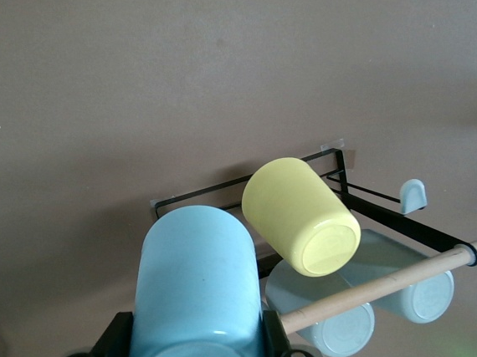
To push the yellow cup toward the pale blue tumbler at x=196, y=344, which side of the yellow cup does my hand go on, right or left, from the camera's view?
right
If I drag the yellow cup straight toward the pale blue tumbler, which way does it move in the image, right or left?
left
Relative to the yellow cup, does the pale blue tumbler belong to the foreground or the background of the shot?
the foreground
